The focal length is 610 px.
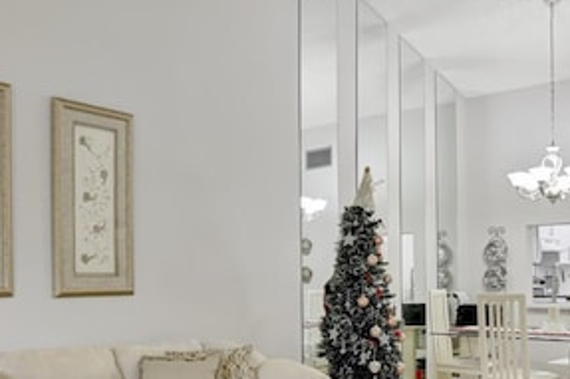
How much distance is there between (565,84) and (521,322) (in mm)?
3342

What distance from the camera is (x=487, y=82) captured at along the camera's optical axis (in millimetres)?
6721

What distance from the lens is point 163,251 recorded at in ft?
12.4

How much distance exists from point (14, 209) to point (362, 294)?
2.17 m

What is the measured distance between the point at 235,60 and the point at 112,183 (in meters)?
1.26

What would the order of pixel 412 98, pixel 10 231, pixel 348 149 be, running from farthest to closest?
pixel 412 98, pixel 348 149, pixel 10 231

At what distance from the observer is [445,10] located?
5198mm

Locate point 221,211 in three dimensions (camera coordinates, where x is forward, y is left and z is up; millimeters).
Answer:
(4078, 400, -156)

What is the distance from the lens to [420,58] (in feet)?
20.5

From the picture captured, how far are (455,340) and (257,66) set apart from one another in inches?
140

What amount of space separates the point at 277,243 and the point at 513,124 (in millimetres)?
3772

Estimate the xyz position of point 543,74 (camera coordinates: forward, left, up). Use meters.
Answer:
(6.37, -2.77, 1.22)

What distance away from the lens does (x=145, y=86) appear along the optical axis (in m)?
3.81

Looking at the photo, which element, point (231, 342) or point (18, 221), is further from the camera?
point (231, 342)

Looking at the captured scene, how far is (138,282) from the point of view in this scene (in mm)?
3640

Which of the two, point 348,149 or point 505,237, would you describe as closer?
point 348,149

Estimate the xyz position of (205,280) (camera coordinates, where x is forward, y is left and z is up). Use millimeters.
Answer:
(3953, 495, -597)

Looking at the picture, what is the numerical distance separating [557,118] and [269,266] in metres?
3.97

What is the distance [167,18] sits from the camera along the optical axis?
155 inches

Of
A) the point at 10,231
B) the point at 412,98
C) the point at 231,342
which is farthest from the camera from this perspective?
the point at 412,98

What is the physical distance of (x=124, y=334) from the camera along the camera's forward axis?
11.6ft

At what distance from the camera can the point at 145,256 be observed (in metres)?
3.70

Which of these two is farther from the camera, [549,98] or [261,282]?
[549,98]
